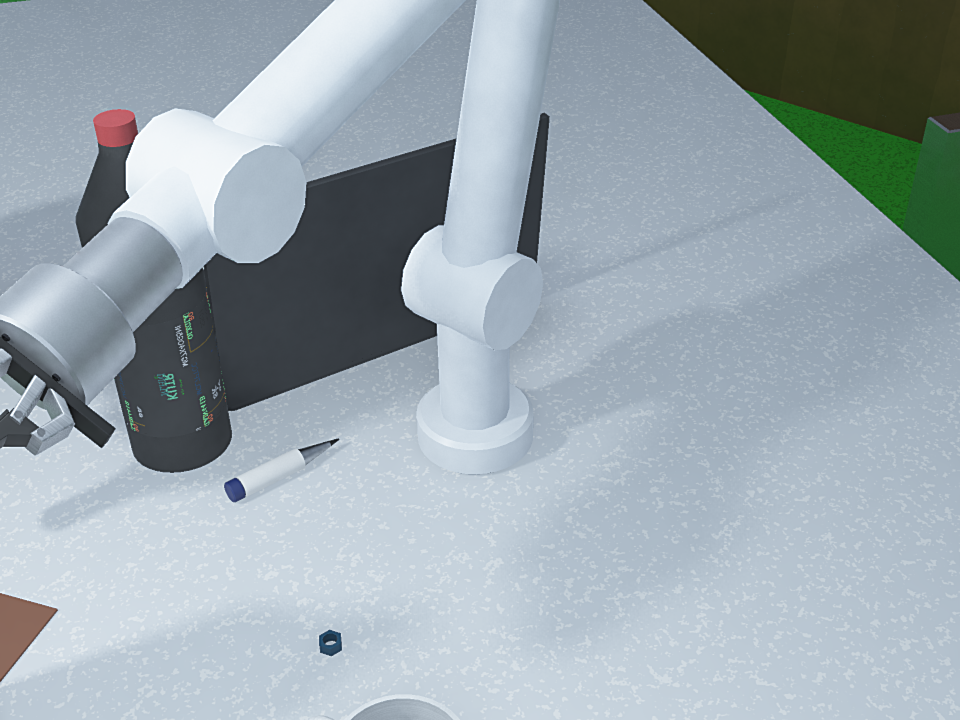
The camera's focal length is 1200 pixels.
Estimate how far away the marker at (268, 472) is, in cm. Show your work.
Physical size ≈ 10.9 cm
Opposite edges: (227, 493), (338, 439)
Size in pixels = √((338 − 227)² + (493 − 439)²) = 123 px
Depth = focal length × physical size / size in pixels = 1200 × 10.9 / 123 = 106.3 cm
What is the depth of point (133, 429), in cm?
101.9
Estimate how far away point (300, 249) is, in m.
1.028
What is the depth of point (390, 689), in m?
0.850
